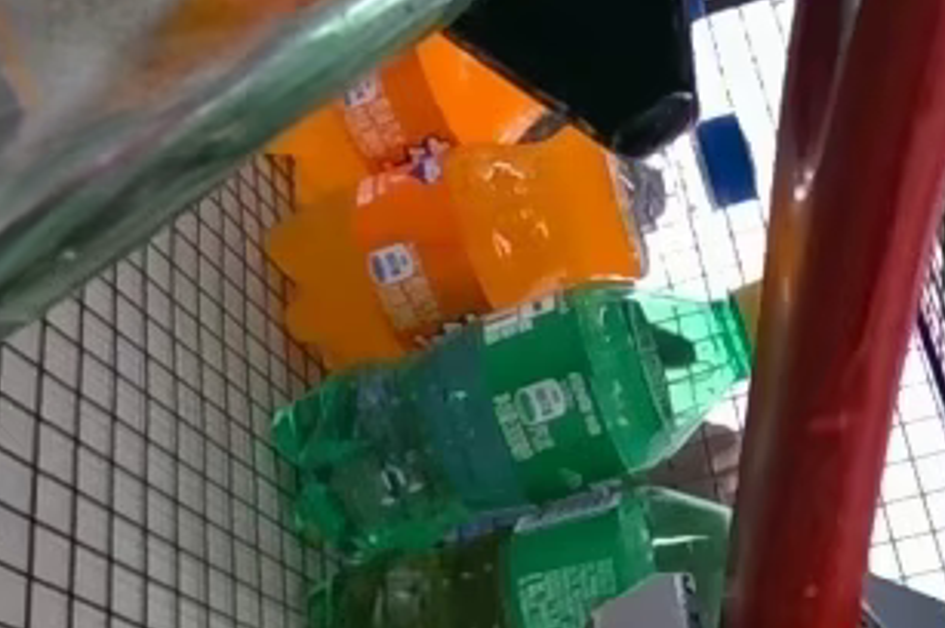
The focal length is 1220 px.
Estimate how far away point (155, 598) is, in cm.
30.7
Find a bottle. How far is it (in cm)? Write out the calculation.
Location: (567, 392)
Opposite edges: (499, 316), (558, 498)
Size in pixels = √((558 - 499)² + (498 - 316)²) = 191 px
Real size ≈ 5.9 cm
Distance = focal length · real size / size in pixels = 1220 · 5.9 / 191 = 37.7 cm
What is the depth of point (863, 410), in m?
0.065
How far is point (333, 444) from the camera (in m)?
0.388
